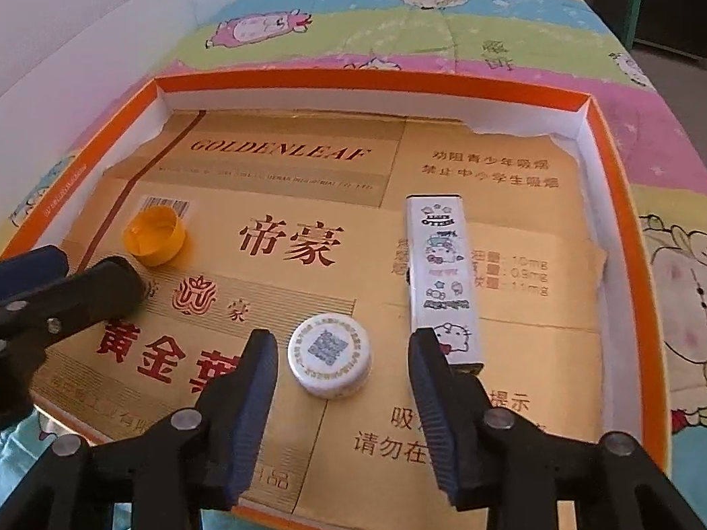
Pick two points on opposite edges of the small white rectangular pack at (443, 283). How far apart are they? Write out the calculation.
Actual span: about 2.5 cm
Opposite edges: (410, 287), (474, 280)
Span in the image = sqrt((474 - 410)^2 + (287 - 280)^2) = 64 px
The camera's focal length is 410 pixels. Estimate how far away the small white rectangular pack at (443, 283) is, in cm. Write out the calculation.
Distance = focal length * actual span / span in the image = 410 * 2.5 / 64 = 16.0 cm
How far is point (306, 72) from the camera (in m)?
0.245
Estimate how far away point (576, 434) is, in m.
0.119
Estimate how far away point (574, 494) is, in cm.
6.2
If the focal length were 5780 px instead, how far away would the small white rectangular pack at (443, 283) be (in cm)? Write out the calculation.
Distance = focal length * actual span / span in the image = 5780 * 2.5 / 64 = 225.8 cm
